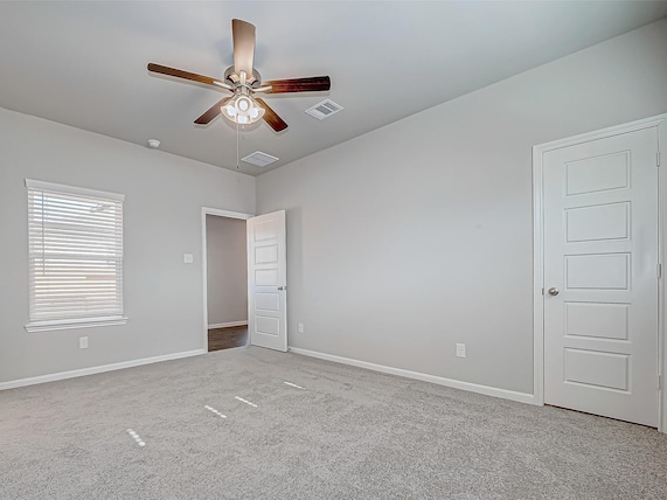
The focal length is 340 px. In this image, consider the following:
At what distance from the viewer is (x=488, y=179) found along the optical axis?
10.5ft

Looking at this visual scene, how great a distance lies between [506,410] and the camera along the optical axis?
277 cm

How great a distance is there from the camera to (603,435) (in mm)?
2356

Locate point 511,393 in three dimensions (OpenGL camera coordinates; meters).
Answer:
(1.53, -1.24, -3.01)

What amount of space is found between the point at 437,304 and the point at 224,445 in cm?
230

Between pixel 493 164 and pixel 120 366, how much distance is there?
4.65 metres

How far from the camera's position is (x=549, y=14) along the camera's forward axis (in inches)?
91.7

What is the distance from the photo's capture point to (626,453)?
2126mm

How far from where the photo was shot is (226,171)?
17.2 feet

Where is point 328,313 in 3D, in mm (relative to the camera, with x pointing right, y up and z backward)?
(-70, -846, -4517)

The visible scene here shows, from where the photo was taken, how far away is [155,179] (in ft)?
14.6

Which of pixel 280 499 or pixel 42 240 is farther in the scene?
pixel 42 240

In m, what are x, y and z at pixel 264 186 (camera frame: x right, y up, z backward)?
(-1.14, 1.04, -5.52)

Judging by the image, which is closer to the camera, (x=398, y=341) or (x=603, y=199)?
(x=603, y=199)

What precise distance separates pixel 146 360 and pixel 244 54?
380cm

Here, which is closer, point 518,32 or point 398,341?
point 518,32

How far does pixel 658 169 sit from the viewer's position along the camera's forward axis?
244 centimetres

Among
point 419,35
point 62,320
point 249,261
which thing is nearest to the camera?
point 419,35

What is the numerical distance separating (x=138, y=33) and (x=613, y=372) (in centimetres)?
420

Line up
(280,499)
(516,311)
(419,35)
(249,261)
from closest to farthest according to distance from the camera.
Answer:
1. (280,499)
2. (419,35)
3. (516,311)
4. (249,261)

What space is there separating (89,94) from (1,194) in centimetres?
141

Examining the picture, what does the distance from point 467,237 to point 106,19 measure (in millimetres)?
3307

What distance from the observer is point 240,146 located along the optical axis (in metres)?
4.39
